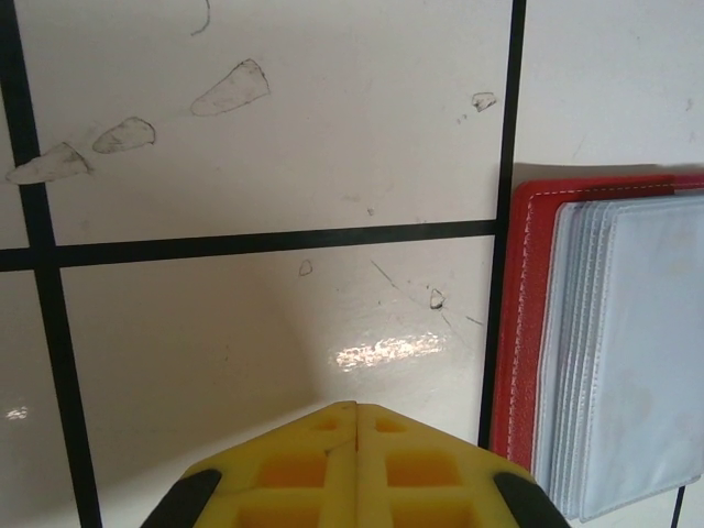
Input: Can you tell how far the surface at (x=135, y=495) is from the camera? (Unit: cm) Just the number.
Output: 9.2
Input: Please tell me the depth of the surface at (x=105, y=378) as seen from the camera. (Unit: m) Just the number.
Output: 0.085
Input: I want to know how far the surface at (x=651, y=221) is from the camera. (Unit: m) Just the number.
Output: 0.110
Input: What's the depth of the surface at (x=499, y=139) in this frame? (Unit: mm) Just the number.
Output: 105
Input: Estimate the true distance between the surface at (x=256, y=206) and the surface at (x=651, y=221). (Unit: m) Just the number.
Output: 0.099
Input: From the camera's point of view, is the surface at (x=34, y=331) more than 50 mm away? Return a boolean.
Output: True
